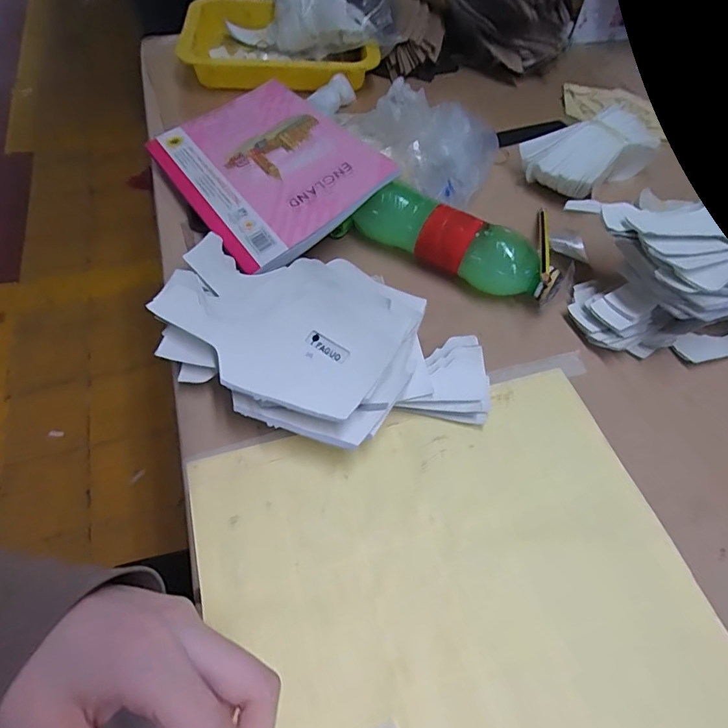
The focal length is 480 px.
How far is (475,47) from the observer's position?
653mm

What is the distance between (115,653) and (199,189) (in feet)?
1.375

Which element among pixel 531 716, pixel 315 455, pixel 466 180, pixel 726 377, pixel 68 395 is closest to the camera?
pixel 531 716

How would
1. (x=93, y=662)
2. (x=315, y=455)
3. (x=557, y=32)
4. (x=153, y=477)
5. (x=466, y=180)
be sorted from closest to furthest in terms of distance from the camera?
(x=93, y=662)
(x=315, y=455)
(x=466, y=180)
(x=557, y=32)
(x=153, y=477)

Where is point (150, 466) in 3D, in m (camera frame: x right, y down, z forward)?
(-0.467, 0.225, 1.048)

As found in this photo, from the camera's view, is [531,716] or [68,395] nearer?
[531,716]

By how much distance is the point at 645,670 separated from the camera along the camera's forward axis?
0.962 feet

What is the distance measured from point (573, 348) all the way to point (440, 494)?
0.185m

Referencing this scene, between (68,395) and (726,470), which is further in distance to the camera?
(68,395)

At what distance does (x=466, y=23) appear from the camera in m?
0.634

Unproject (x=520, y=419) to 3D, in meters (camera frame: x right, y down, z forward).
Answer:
(0.127, 0.045, 0.389)

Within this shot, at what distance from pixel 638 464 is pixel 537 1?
569 millimetres

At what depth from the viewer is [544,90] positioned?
0.650 meters

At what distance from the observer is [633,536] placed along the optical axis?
0.340 metres

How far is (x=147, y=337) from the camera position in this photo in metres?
1.236

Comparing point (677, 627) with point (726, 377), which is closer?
point (677, 627)

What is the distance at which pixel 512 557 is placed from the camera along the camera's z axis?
1.085ft

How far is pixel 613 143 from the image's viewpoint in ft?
1.644

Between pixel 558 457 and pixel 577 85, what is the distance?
21.48 inches

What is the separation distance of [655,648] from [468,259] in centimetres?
31.5

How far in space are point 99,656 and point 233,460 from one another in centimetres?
17.7

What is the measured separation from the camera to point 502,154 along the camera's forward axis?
1.853ft

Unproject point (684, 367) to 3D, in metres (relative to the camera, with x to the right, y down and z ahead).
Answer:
(0.276, 0.003, 0.412)
